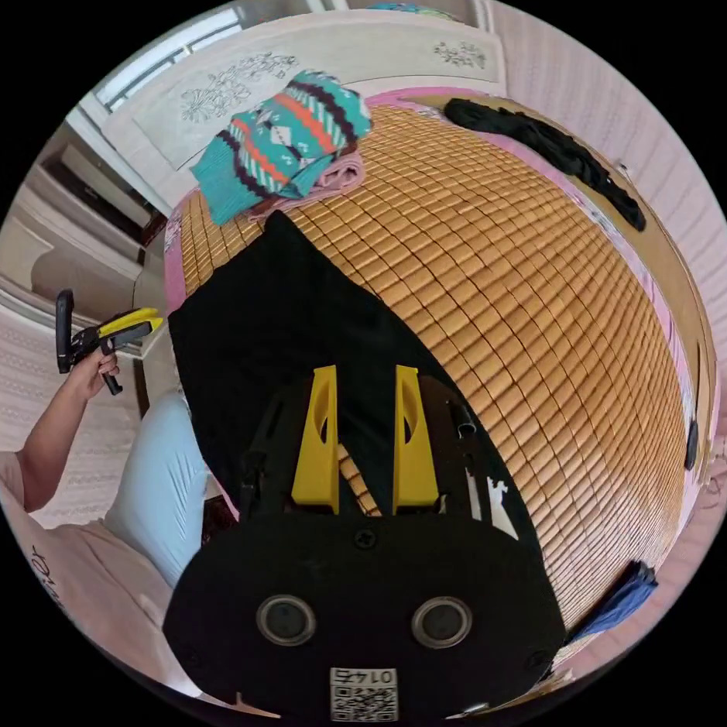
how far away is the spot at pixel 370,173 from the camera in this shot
31.2cm
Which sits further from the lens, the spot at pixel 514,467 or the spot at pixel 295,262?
the spot at pixel 295,262
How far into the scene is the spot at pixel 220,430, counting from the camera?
24.7cm
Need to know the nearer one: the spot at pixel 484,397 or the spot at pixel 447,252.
the spot at pixel 484,397
